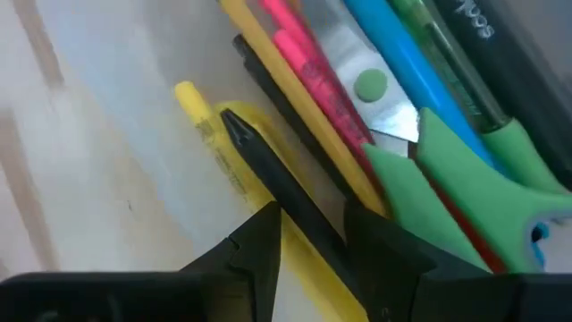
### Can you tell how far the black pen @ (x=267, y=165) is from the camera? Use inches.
4 in.

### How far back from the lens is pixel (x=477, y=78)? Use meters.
0.11 m.

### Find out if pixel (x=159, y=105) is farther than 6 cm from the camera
Yes.

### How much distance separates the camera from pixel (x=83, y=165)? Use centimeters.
13 cm.

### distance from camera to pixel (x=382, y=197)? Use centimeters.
10 cm.

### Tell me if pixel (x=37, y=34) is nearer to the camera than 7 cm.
No.

